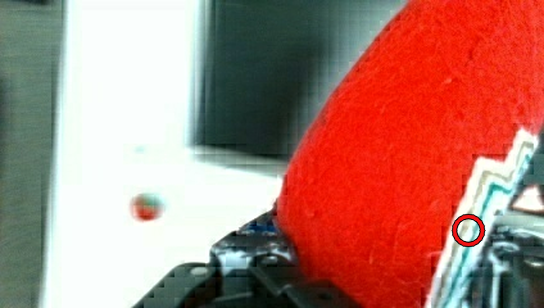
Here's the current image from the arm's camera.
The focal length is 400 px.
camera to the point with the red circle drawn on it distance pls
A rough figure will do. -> About 4 inches
